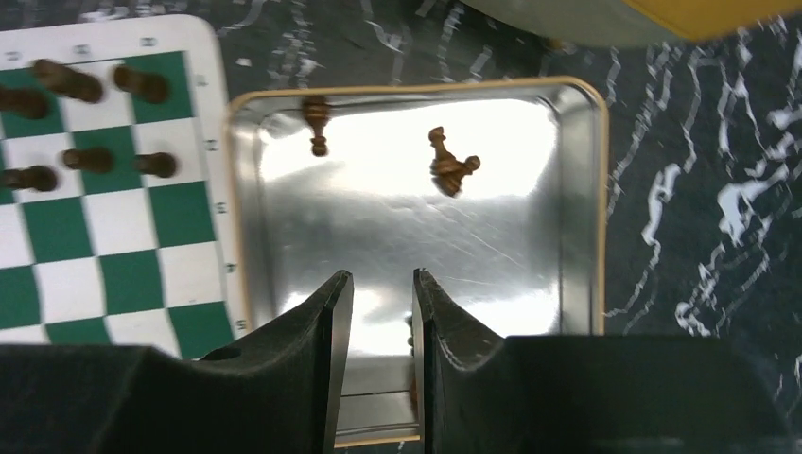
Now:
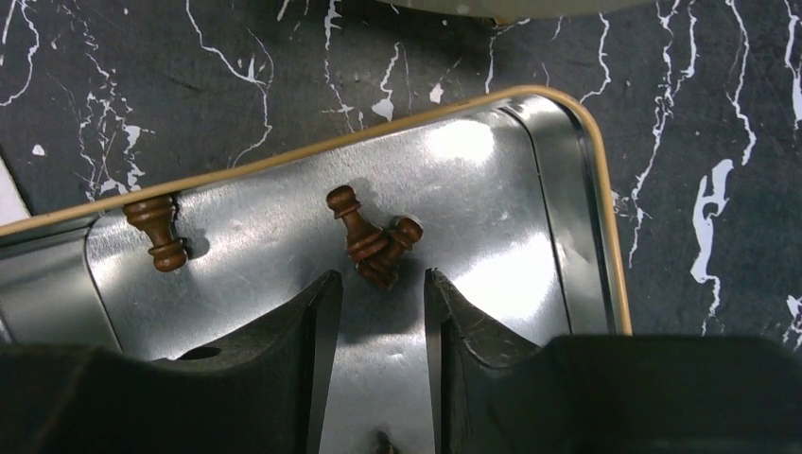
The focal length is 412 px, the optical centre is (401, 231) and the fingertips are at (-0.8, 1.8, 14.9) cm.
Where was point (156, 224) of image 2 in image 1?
[318, 122]
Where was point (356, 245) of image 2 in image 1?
[438, 163]
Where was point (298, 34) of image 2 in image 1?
[427, 26]
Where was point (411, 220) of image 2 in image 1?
[477, 157]
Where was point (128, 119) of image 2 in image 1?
[309, 55]
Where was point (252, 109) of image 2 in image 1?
[390, 67]
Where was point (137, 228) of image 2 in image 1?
[306, 122]
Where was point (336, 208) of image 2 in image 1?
[431, 138]
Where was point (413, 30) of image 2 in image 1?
[500, 41]
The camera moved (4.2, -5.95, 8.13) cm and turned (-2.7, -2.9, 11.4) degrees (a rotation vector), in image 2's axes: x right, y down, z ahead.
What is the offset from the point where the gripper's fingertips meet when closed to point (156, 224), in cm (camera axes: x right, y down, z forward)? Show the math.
Same point in image 1: (318, 122)
Lens distortion: small
Without the rotation = (318, 122) rotated by (2.7, 2.9, -11.4) degrees = (317, 119)
Shift in x = 317 - 156 = 161 px
Pixels from centre = 317 - 401 = -84 px
Depth = (focal length * move right - pixels from centre * move ahead) / shift = (412 * 4.2 - (-84) * 8.13) / 161 = (1730.4 - (-682.92)) / 161 = 2413.32 / 161 = 15.0 cm
Right of the camera = (x - centre x) * depth / focal length = (156 - 401) * 15.0 / 412 = -8.9 cm
Down from the camera = (y - centre y) * depth / focal length = (224 - 231) * 15.0 / 412 = -0.3 cm
Offset = (right, down, depth) - fingertips = (-8.9, -0.3, 15.0) - (-0.8, 1.8, 14.9) = (-8.1, -2.1, 0.1) cm
If I closed now, would that point be between the fingertips? no
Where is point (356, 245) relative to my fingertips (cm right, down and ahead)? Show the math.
Same point in image 1: (438, 163)
Lens distortion: small
Without the rotation = (438, 163) rotated by (2.7, 2.9, -11.4) degrees = (443, 134)
Shift in y = 134 - 245 = -111 px
Pixels from centre = 134 - 231 = -97 px
Depth = (focal length * move down - pixels from centre * move ahead) / shift = (412 * (-5.95) - (-97) * 8.13) / (-111) = (-2451.4 - (-788.61)) / (-111) = -1662.79 / (-111) = 15.0 cm
Right of the camera = (x - centre x) * depth / focal length = (356 - 401) * 15.0 / 412 = -1.6 cm
Down from the camera = (y - centre y) * depth / focal length = (245 - 231) * 15.0 / 412 = 0.5 cm
Offset = (right, down, depth) - fingertips = (-1.6, 0.5, 15.0) - (-0.8, 1.8, 14.9) = (-0.8, -1.3, 0.1) cm
If I closed now, would that point be between the fingertips? maybe
